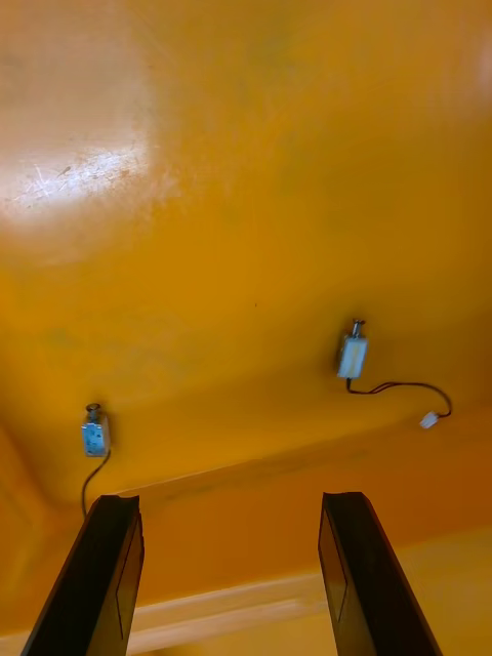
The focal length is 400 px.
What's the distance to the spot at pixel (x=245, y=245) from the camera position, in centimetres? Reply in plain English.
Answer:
The camera is 18 centimetres from the spot at pixel (x=245, y=245).
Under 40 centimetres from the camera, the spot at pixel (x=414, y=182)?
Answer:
Yep
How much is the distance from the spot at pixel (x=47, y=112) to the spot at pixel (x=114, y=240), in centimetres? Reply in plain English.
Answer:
~5 centimetres
